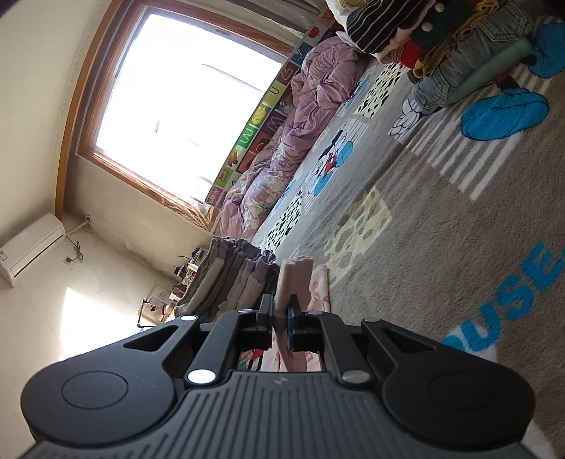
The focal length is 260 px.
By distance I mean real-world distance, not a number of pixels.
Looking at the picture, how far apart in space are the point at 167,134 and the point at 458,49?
78.87 inches

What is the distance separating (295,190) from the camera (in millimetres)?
1050

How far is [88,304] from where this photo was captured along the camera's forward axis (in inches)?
65.97

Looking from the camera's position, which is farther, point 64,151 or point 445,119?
point 64,151

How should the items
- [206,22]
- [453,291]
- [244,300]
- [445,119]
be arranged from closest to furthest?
[453,291] → [445,119] → [244,300] → [206,22]

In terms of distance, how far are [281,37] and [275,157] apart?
2.783ft

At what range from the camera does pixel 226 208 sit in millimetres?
1759

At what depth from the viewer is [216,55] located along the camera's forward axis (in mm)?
1522

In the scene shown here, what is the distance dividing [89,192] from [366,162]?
257.0 centimetres

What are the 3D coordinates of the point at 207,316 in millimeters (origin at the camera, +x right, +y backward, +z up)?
(-171, -602, -189)

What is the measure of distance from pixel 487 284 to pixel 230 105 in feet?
6.13

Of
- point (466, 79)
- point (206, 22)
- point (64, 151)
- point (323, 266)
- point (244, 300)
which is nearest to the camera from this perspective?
point (466, 79)

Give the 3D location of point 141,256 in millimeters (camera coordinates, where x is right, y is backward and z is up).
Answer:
(-1337, -2321, -171)

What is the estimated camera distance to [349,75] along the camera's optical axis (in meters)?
1.05

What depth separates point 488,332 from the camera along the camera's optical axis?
11.6 cm

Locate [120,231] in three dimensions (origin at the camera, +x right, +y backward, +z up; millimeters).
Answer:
(-1520, -2210, 69)

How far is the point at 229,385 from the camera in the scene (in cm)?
5.3

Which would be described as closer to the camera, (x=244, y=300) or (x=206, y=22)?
(x=244, y=300)

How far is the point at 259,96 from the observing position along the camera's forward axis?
63.68 inches

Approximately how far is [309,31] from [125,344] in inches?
71.01

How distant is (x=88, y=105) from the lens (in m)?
1.64

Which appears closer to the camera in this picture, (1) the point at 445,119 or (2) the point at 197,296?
(1) the point at 445,119

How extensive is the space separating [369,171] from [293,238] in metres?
0.29
